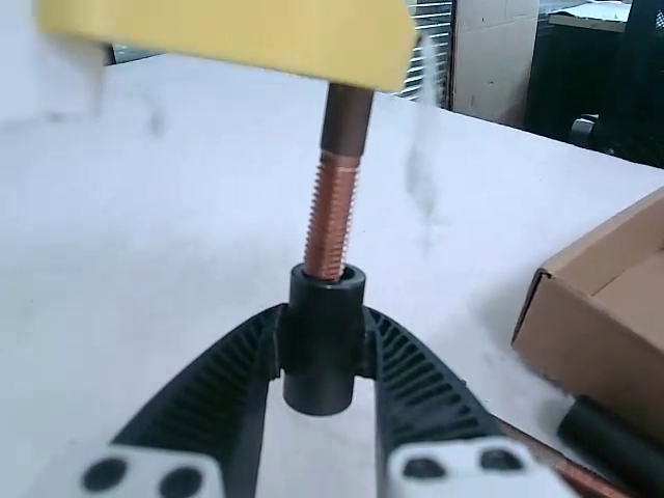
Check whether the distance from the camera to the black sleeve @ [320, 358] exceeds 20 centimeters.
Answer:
nope
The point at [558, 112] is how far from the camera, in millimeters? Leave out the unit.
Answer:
1540
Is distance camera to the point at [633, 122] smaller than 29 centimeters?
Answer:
nope
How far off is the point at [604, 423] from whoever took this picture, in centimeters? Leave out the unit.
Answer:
16.5
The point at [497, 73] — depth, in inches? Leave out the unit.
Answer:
56.0
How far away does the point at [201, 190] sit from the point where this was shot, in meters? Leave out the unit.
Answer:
0.351
